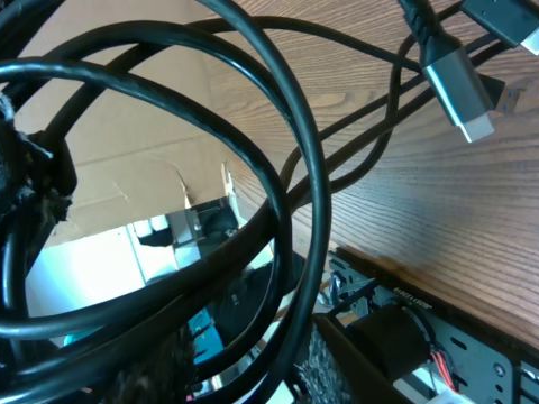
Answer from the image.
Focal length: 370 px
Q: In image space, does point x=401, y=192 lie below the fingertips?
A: no
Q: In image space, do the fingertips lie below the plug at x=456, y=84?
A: yes
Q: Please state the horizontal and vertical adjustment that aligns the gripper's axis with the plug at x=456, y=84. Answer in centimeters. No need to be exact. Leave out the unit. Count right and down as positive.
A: (6, -6)
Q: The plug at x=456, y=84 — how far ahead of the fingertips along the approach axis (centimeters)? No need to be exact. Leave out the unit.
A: 4
